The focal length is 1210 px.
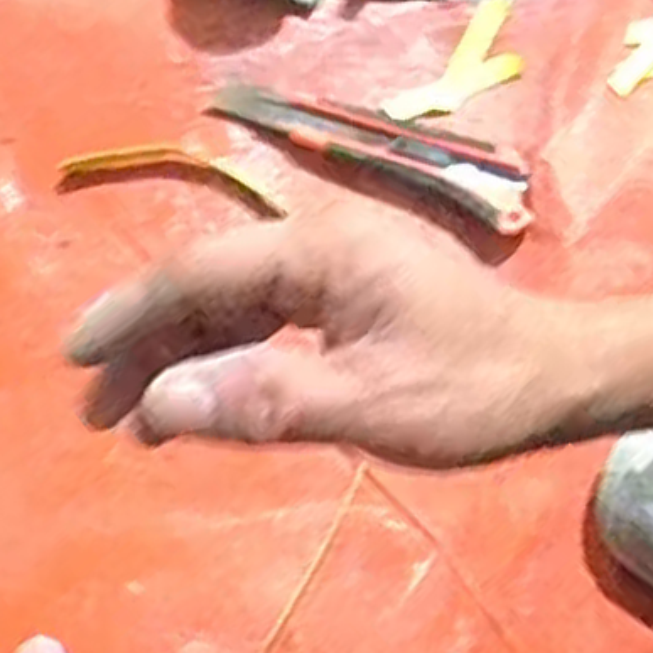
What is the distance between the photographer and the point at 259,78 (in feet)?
1.99

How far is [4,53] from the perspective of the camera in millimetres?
628

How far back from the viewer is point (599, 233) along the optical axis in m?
0.58

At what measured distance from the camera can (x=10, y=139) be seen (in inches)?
24.33

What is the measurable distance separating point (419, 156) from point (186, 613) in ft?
0.79

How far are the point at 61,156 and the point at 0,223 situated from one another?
45 millimetres

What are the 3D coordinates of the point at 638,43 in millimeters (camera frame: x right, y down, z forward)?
(163, -148, 613)

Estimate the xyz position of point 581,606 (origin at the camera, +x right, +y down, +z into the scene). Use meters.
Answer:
(0.119, 0.129, 0.572)

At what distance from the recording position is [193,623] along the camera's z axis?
57.5 centimetres

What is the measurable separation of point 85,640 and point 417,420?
316mm

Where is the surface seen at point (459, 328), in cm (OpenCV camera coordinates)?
(3.5, 0.0, 31.9)

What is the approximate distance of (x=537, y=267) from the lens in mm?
586

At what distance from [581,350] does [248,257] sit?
93mm

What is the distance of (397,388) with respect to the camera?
1.029ft

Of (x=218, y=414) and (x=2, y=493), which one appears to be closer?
(x=218, y=414)

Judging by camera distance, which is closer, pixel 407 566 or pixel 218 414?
pixel 218 414

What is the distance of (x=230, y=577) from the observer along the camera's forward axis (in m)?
0.58

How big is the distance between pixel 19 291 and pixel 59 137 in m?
0.08

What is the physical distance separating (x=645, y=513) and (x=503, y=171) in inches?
6.98

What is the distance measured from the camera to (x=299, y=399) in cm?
30.9
